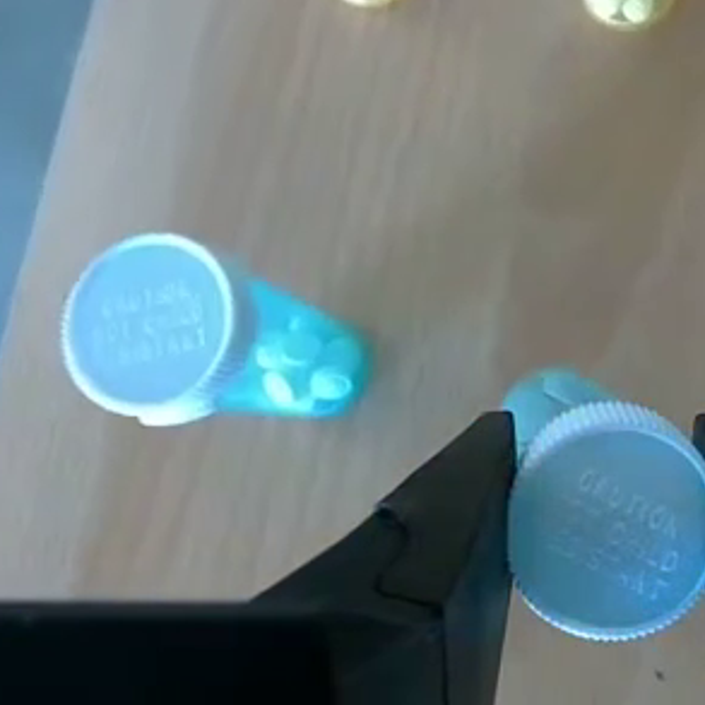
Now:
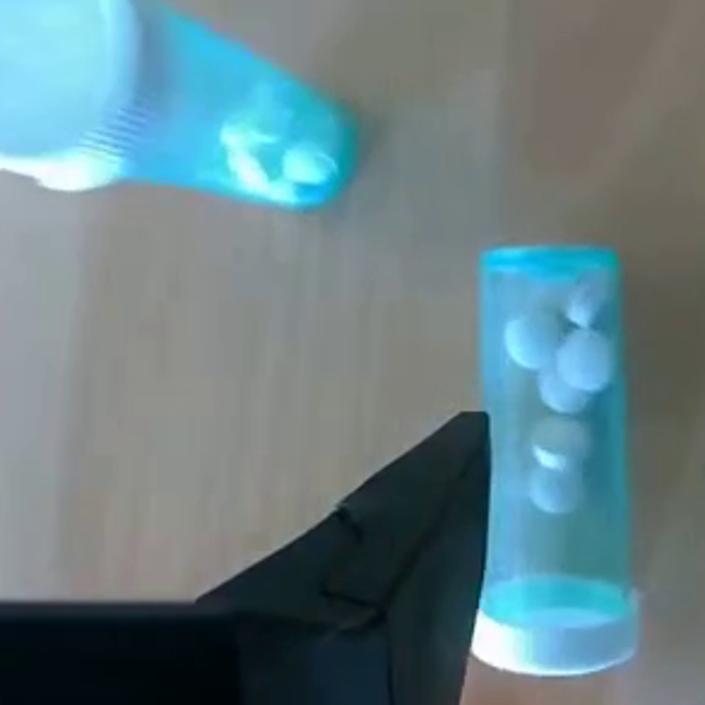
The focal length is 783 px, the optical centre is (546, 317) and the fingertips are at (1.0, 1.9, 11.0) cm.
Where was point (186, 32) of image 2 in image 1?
[261, 295]
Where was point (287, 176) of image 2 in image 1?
[311, 394]
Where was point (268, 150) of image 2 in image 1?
[298, 373]
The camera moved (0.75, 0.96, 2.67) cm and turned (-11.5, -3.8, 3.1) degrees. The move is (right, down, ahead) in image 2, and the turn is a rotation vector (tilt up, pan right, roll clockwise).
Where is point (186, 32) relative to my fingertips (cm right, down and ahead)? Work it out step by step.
Match in image 1: (261, 295)
Lens distortion: small
With the camera's turn undone = (261, 295) rotated by (11.5, 3.8, -3.1) degrees = (308, 151)
Disparity in x = 308 - 186 = 122 px
Pixels from centre = 308 - 546 = -238 px
Depth = (focal length × move right - pixels from centre × move ahead) / disparity = (783 × 0.75 - (-238) × 2.67) / 122 = (587.25 - (-635.46)) / 122 = 1222.71 / 122 = 10.0 cm
Right of the camera = (x - centre x) × depth / focal length = (186 - 546) × 10.0 / 783 = -4.6 cm
Down from the camera = (y - centre y) × depth / focal length = (32 - 317) × 10.0 / 783 = -3.6 cm
From the fingertips = (right, down, depth) - fingertips = (-4.6, -3.6, 10.0) - (1.0, 1.9, 11.0) = (-5.6, -5.5, -1.0) cm
Between the fingers? no
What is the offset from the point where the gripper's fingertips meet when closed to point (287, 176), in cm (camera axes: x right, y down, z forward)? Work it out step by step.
Match in image 1: (311, 394)
Lens distortion: small
With the camera's turn undone = (311, 394) rotated by (11.5, 3.8, -3.1) degrees = (367, 247)
Disparity in x = 367 - 287 = 80 px
Pixels from centre = 367 - 546 = -179 px
Depth = (focal length × move right - pixels from centre × move ahead) / disparity = (783 × 0.75 - (-179) × 2.67) / 80 = (587.25 - (-477.93)) / 80 = 1065.18 / 80 = 13.3 cm
Right of the camera = (x - centre x) × depth / focal length = (287 - 546) × 13.3 / 783 = -4.4 cm
Down from the camera = (y - centre y) × depth / focal length = (176 - 317) × 13.3 / 783 = -2.4 cm
From the fingertips = (right, down, depth) - fingertips = (-4.4, -2.4, 13.3) - (1.0, 1.9, 11.0) = (-5.4, -4.3, 2.3) cm
Between the fingers? no
